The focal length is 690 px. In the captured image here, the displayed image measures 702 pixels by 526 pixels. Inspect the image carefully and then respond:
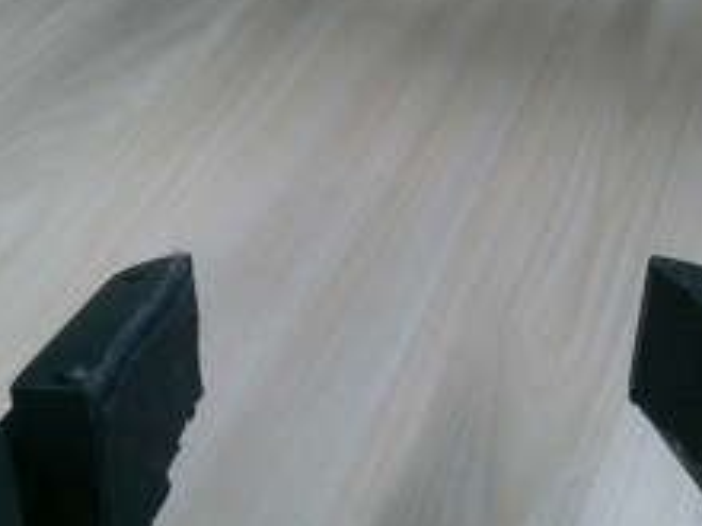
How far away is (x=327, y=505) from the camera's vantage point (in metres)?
0.159

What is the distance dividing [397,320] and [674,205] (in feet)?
0.337

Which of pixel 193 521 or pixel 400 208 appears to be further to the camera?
pixel 400 208

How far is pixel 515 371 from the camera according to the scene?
182mm

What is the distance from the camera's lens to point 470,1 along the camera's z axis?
29.2cm

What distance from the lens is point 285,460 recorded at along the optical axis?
16.5 cm

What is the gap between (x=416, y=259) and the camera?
0.670 feet

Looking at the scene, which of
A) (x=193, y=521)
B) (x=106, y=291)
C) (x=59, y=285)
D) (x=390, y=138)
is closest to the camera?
(x=106, y=291)

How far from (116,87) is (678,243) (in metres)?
0.199

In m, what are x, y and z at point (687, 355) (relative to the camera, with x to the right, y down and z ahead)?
(0.044, 0.012, 0.089)

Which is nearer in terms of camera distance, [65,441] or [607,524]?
[65,441]

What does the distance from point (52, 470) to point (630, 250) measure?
0.183 m

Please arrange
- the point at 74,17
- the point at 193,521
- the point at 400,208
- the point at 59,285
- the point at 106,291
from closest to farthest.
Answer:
the point at 106,291 < the point at 193,521 < the point at 59,285 < the point at 400,208 < the point at 74,17

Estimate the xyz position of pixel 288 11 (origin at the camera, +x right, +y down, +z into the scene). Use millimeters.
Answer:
(-26, -104, 284)

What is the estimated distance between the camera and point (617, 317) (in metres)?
0.194

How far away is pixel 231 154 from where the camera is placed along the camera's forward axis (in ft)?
0.755

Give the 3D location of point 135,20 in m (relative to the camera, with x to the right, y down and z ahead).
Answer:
(-0.087, -0.098, 0.278)

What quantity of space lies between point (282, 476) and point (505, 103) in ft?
0.515

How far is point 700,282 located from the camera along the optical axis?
0.090 m

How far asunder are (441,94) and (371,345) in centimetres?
11.1

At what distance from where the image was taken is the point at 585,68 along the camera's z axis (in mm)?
266

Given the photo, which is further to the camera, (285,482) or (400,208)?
(400,208)
